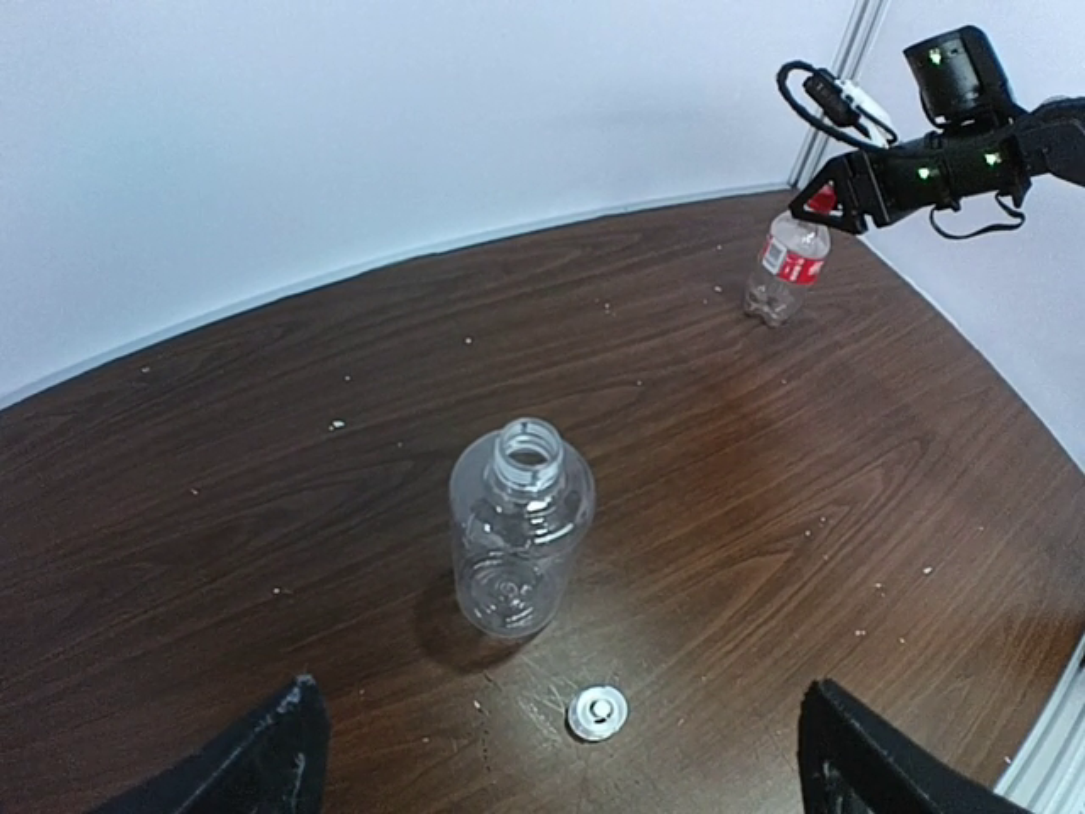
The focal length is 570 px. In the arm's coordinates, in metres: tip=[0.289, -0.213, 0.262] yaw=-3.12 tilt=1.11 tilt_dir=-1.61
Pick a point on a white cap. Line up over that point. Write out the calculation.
White cap: at (597, 711)
Where the gripper would land: (506, 783)
Gap right in the picture ≈ 0.050 m
Gap up in the picture ≈ 0.043 m
Picture right, in the arm's axes = (cos(yaw), sin(yaw)) = (cos(-3.12), sin(-3.12)) = (-1.000, -0.022)
Picture up, in the arm's axes = (-sin(yaw), cos(yaw)) = (0.022, -1.000)
Move = gap right × picture right + gap up × picture up = 0.050 × (-1.000, -0.022) + 0.043 × (0.022, -1.000) = (-0.049, -0.044) m
Target = tip + move = (0.289, -0.213) + (-0.049, -0.044) = (0.240, -0.257) m
Length of the move = √((-0.049)² + (-0.044)²) = 0.066 m
Lined up before moving (within 0.02 m)? 0.066 ≥ 0.02, so no
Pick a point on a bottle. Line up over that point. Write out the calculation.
Bottle: at (521, 490)
Where the gripper would land: (506, 783)
Gap right in the picture ≈ -0.007 m (as if seen from straight overhead; perspective puts the point's pixel right of the landing spot)
Gap up in the picture ≈ 0.106 m
Picture right, in the arm's axes = (cos(yaw), sin(yaw)) = (cos(-3.12), sin(-3.12)) = (-1.000, -0.022)
Picture up, in the arm's axes = (-sin(yaw), cos(yaw)) = (0.022, -1.000)
Move = gap right × picture right + gap up × picture up = -0.007 × (-1.000, -0.022) + 0.106 × (0.022, -1.000) = (0.009, -0.106) m
Target = tip + move = (0.289, -0.213) + (0.009, -0.106) = (0.298, -0.319) m
Length of the move = √(0.009² + (-0.106)²) = 0.106 m
Lined up before moving (within 0.02 m)? 0.106 ≥ 0.02, so no
